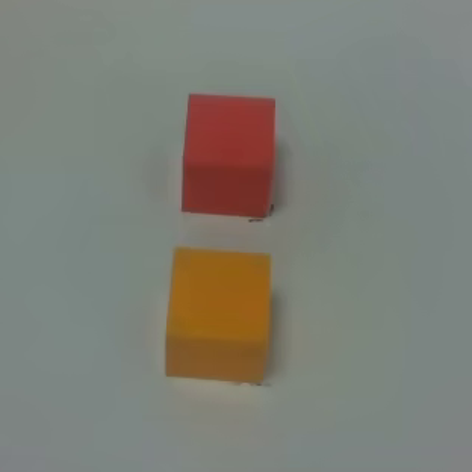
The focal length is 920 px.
Operator: Tell me the width of the red block @ (229,138) in the real world. [inches]
Robot: 1.6
Operator: Tell me the width of the orange block @ (218,315) in the real world. [inches]
Robot: 1.6
Operator: I'd like the distance from the camera to the red block @ (229,138). [inches]
Robot: 16.3
